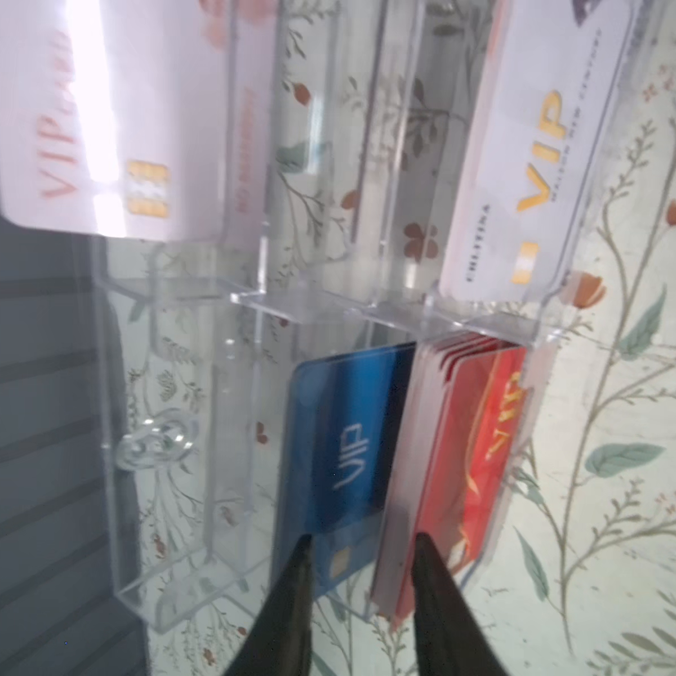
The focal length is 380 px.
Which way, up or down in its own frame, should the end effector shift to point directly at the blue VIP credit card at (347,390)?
up
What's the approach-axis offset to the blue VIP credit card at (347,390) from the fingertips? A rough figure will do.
3 centimeters
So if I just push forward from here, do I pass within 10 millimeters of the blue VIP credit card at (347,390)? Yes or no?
no
